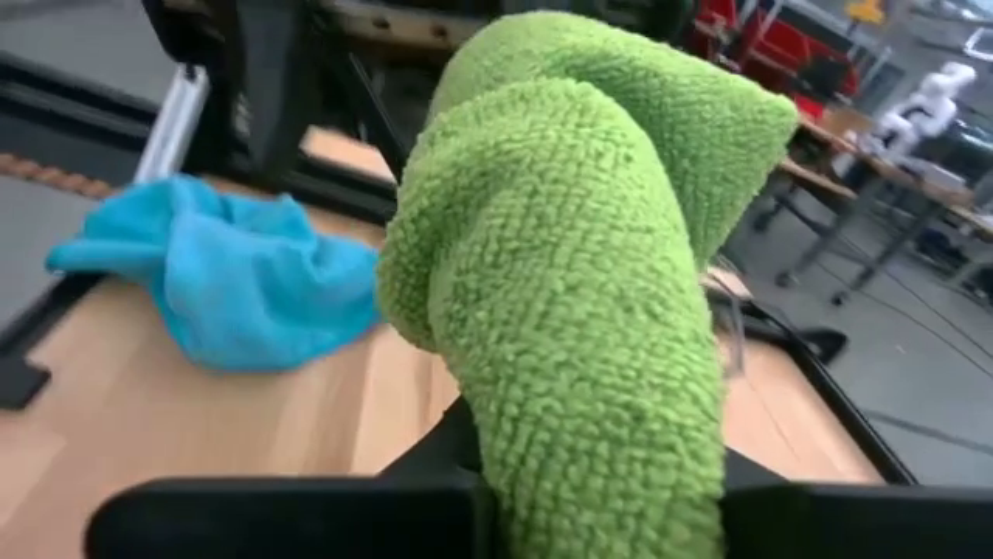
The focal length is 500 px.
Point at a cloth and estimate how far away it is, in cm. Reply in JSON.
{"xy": [259, 286], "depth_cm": 31.4}
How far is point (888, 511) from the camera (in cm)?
3.5
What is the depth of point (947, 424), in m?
2.610
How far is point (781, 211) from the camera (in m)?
4.055
